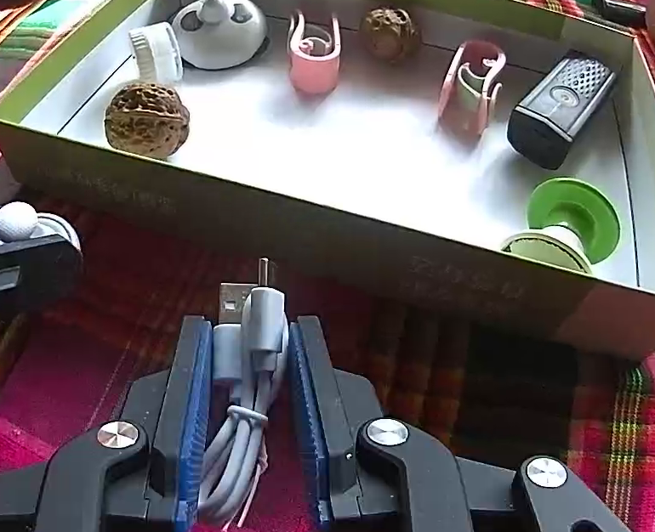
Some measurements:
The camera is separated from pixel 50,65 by 17.5 centimeters.
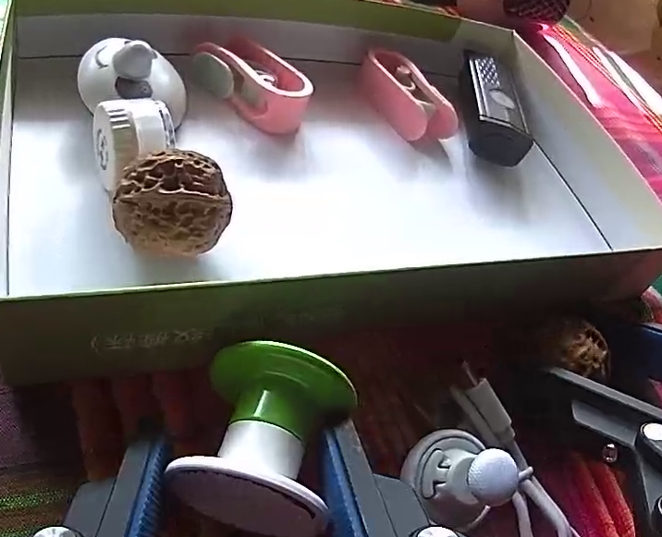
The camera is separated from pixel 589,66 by 40.9 centimeters.
